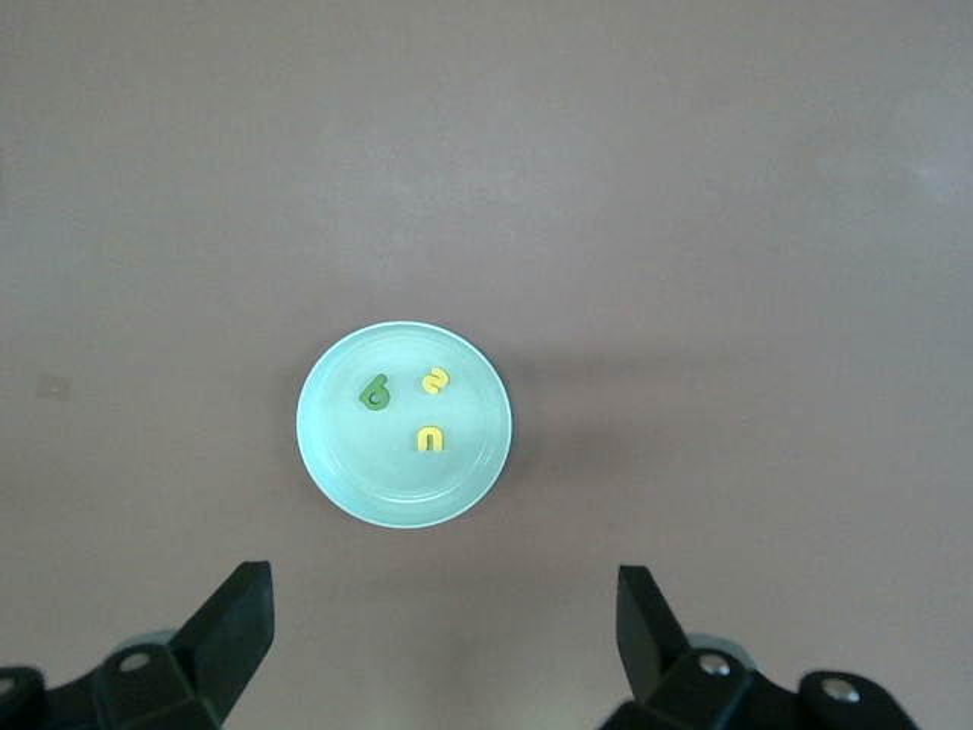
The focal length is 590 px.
In gripper-forward terms, how far away is the plate seen at x=382, y=479 from the tips? Reply in plain English. Answer: Approximately 40.2 cm.
left or right for the plate seen at x=382, y=479
Reply in plain English. Answer: For the plate seen at x=382, y=479, it's left.
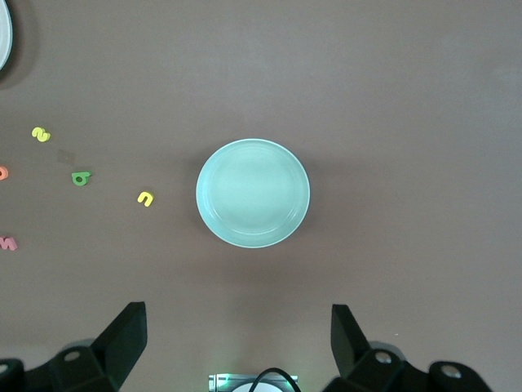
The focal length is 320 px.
In gripper-forward terms, how far away is the green plate seen at x=253, y=193 from the tips? Reply in plain English. Answer: Approximately 41.3 cm.
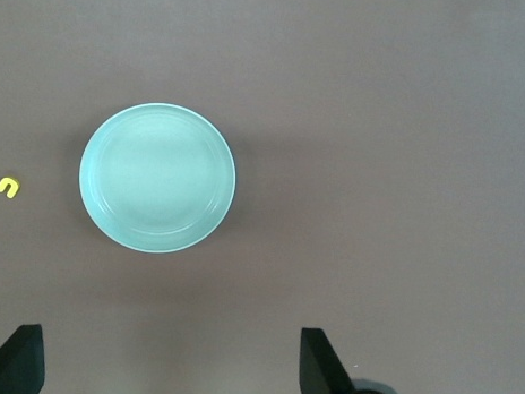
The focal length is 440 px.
In gripper-forward terms, how far away is the green plate seen at x=158, y=179 from the tips? Reply in plain English. Answer: Approximately 42.2 cm.
